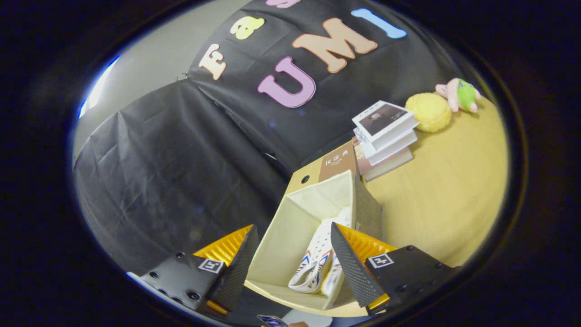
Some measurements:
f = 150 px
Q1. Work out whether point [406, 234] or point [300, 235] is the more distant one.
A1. Point [300, 235].

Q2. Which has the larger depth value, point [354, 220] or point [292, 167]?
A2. Point [292, 167].

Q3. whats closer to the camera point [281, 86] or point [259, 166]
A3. Point [281, 86].

